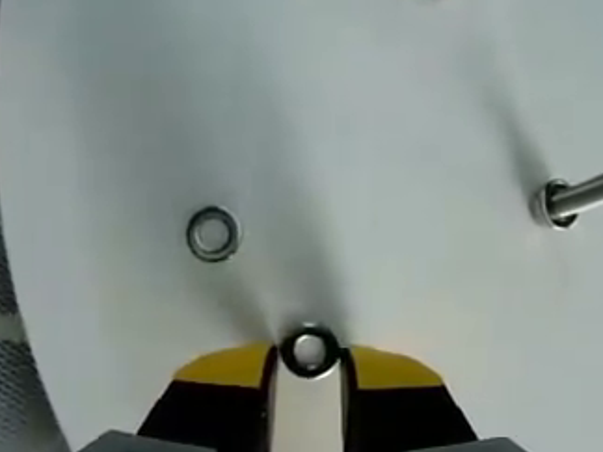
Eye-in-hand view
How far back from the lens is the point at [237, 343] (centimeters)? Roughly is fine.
13
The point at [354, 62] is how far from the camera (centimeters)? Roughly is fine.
14
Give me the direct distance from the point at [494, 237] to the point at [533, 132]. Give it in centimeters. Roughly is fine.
5
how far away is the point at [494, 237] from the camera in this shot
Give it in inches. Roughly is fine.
5
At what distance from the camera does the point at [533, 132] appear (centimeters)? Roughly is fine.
14
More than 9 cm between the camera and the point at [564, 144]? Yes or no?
yes
